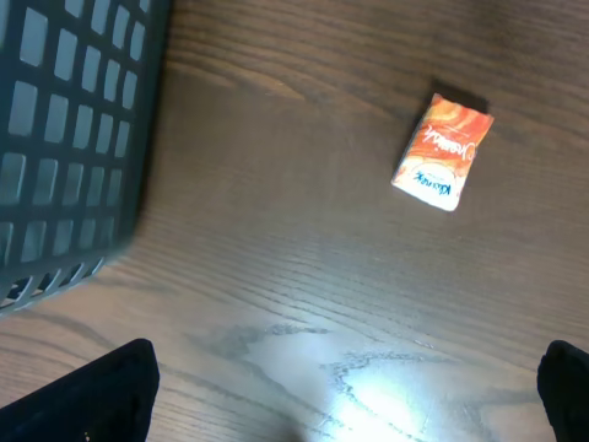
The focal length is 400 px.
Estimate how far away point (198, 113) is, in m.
0.34
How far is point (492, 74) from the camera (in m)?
0.31
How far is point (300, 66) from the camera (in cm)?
32.9
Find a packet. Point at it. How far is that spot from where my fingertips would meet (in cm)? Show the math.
Where the fingertips would meet: pixel (342, 362), depth ~ 9.5 cm
Packet: pixel (432, 172), depth ~ 28.8 cm
Forward = object depth - fingertip depth = 28.8 - 9.5 = 19.3 cm
Right of the fingertips ~ 6.3 cm
Down from the fingertips ~ -6.9 cm
Distance = sqrt(forward**2 + right**2 + down**2) = sqrt(19.3**2 + 6.3**2 + (-6.9)**2) = 21.4 cm
